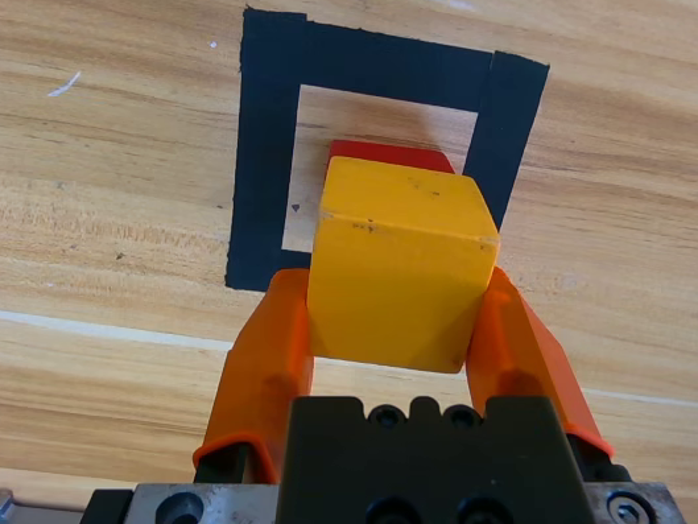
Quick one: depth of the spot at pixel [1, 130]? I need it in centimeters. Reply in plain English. From where the picture was taken, the spot at pixel [1, 130] is about 18.3 cm away.
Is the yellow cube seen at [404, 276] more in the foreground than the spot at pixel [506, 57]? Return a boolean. True
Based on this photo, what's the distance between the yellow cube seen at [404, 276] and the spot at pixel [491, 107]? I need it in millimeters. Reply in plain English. A string stretched from the yellow cube seen at [404, 276] to the spot at pixel [491, 107] would measure 91 mm.
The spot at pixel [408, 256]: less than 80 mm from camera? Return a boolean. False
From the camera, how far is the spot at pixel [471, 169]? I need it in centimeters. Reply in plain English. In camera coordinates, the spot at pixel [471, 169] has a depth of 18.7 cm.
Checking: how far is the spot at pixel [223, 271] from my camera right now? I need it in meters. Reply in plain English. The spot at pixel [223, 271] sits 0.207 m from the camera.
